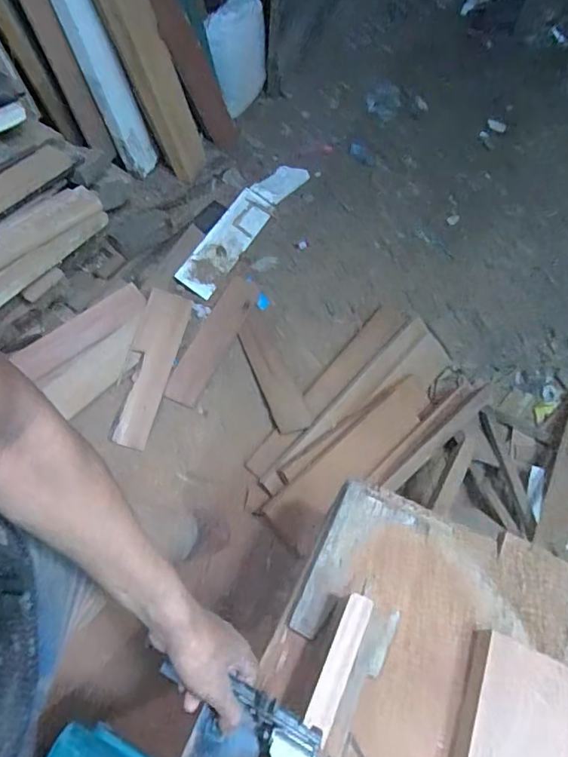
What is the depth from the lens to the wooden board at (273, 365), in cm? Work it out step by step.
Opposite edges: (248, 311), (298, 432)
Actual size across the view ≈ 36.1 cm
Apparent size = √((298 − 248)² + (432 − 311)²) = 131 px
Focal length ≈ 530 px
Distance = focal length × actual size / apparent size = 530 × 36.1 / 131 = 146.1 cm
